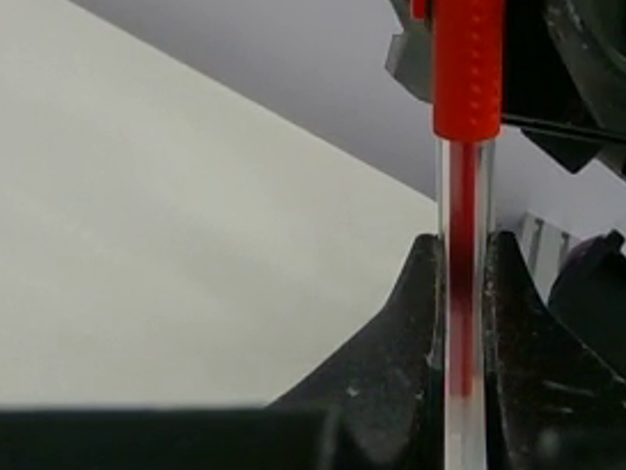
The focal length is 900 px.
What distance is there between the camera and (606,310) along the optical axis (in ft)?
1.732

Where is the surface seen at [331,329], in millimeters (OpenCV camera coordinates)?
(14, 62, 622)

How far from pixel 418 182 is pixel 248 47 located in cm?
21.3

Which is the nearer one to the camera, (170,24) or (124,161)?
(124,161)

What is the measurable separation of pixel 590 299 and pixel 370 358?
0.467 m

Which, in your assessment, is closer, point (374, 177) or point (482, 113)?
point (482, 113)

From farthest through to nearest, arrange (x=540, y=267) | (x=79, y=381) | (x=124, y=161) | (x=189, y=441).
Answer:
(x=540, y=267)
(x=124, y=161)
(x=79, y=381)
(x=189, y=441)

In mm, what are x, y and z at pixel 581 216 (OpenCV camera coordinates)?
(266, -17, 870)

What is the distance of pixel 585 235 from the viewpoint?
2.875ft

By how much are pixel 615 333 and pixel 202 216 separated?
0.996ft

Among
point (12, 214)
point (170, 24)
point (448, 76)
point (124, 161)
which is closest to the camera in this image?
point (448, 76)

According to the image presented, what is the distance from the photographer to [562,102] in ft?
0.614

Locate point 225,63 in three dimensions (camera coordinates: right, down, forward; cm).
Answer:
(-8.4, -17.1, 90.5)

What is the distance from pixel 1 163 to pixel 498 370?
0.580 m

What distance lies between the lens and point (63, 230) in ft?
1.962

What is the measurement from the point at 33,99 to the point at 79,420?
699 mm

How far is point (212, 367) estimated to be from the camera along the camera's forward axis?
55.1 centimetres

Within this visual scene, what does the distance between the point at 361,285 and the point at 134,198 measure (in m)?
0.172

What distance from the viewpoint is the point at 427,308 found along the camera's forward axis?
0.111 m

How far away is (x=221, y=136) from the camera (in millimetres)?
772

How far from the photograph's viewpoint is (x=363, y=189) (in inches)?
31.28

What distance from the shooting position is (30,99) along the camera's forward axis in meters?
0.699

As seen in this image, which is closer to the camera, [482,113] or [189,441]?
[189,441]
